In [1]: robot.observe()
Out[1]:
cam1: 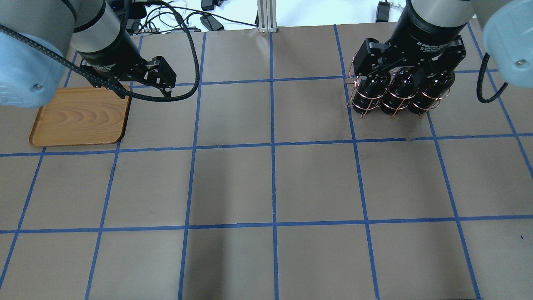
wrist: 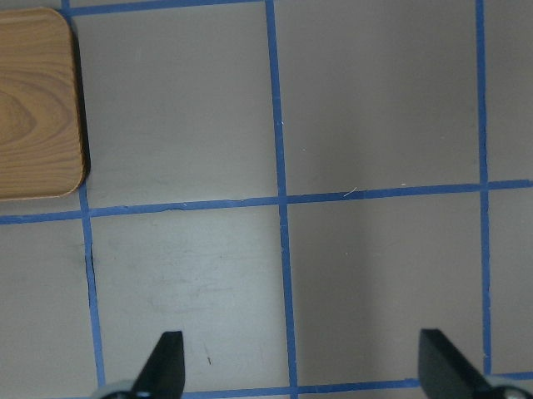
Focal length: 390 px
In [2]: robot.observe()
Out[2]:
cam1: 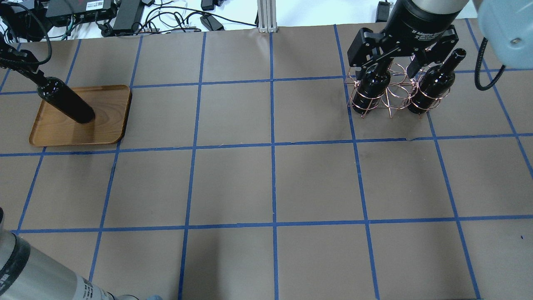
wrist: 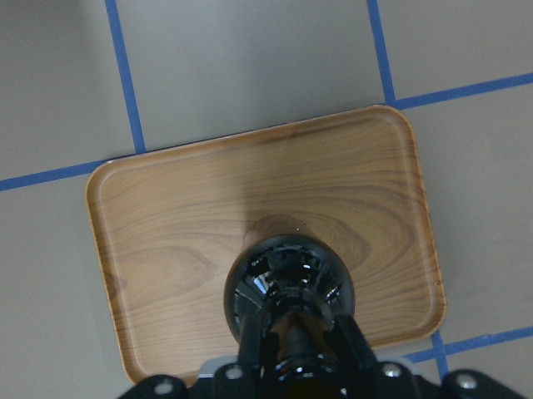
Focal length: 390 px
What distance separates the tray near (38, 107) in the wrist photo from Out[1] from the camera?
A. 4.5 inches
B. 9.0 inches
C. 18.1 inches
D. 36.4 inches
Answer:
C
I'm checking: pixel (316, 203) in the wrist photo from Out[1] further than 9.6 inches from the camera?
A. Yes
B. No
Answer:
A
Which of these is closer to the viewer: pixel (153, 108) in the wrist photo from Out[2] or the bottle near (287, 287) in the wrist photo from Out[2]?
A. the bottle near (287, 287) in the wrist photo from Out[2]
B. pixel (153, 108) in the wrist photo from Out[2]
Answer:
A
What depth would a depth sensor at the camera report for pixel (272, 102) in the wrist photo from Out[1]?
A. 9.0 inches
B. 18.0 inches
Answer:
B
